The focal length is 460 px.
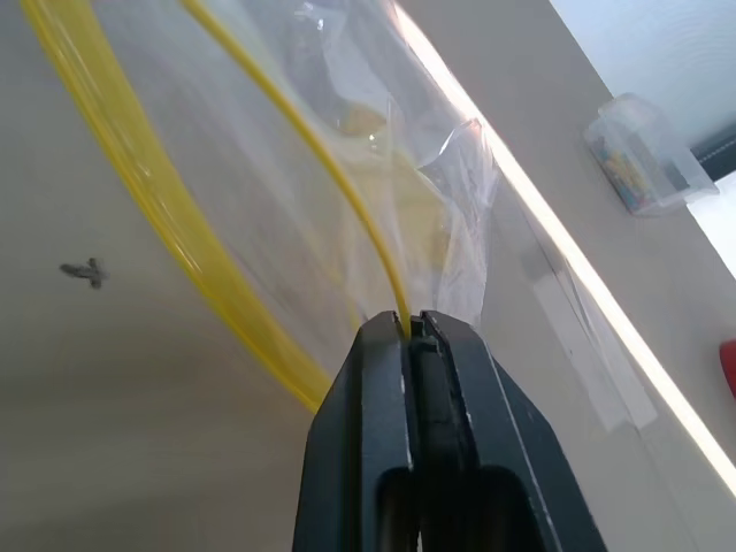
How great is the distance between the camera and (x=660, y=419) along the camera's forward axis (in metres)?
0.261

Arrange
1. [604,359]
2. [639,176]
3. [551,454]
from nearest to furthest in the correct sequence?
[551,454]
[604,359]
[639,176]

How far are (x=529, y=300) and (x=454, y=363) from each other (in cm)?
17.4

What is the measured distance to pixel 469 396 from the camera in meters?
0.065

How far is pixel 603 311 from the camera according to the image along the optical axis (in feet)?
0.942

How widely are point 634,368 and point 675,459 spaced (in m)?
0.052

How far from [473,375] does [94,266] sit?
8.5cm

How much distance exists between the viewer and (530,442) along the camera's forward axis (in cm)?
6.2

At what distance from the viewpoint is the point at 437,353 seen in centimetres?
7.6

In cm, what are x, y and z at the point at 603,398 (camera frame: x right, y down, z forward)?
(12.4, 6.3, 23.0)

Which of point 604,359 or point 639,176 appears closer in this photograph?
point 604,359

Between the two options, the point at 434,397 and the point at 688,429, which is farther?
the point at 688,429

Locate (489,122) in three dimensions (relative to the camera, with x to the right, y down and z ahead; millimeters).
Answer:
(91, -107, 317)

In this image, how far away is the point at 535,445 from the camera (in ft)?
0.202

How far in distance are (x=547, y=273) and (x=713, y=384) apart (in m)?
0.200

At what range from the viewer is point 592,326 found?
0.874ft

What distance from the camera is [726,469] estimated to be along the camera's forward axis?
28.3cm

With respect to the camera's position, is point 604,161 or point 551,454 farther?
point 604,161

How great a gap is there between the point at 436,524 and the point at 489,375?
0.022 m

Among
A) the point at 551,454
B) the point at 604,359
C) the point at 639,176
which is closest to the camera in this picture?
the point at 551,454

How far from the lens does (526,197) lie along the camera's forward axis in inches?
11.75

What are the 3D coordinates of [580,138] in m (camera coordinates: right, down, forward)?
(0.217, -0.135, 0.444)
